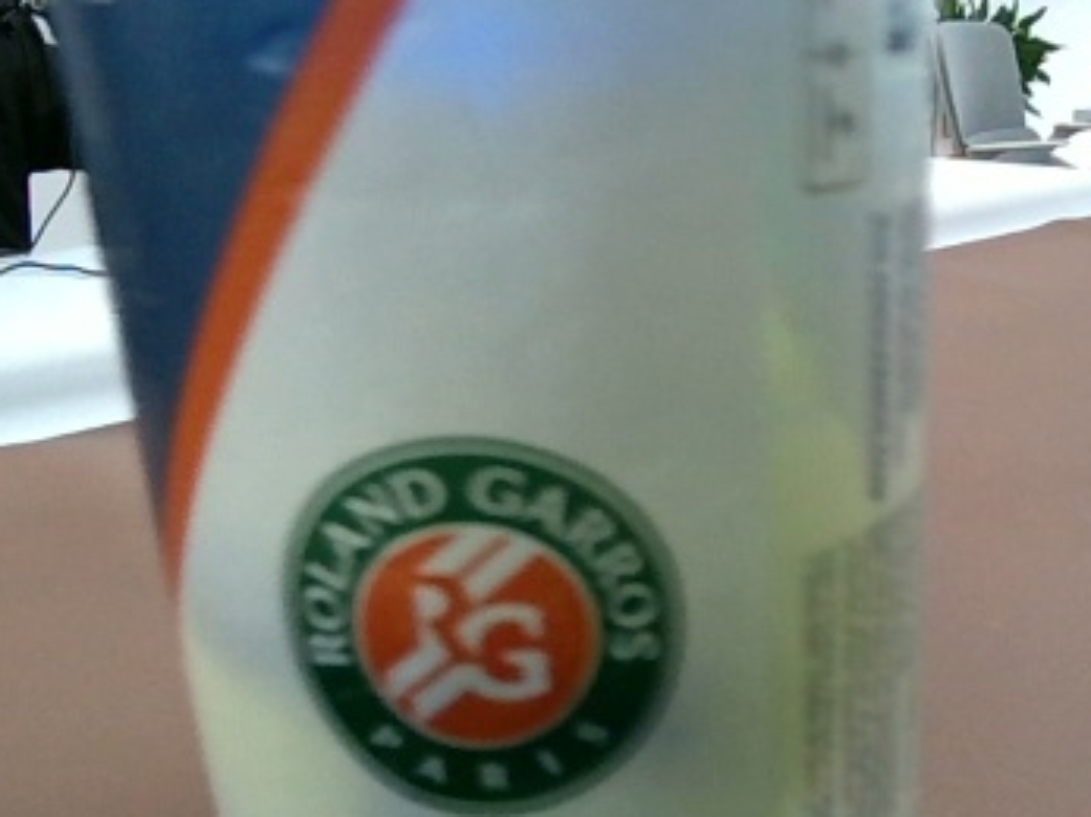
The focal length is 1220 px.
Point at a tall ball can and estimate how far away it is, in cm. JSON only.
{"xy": [492, 51], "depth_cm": 7.5}
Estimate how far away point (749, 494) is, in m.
0.088
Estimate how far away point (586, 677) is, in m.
0.090
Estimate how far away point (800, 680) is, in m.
0.095
